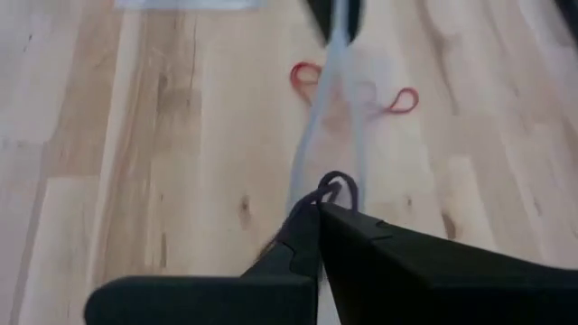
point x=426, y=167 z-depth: 29 cm.
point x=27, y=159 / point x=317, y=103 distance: 27 cm.
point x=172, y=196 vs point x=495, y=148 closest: Point x=172, y=196.
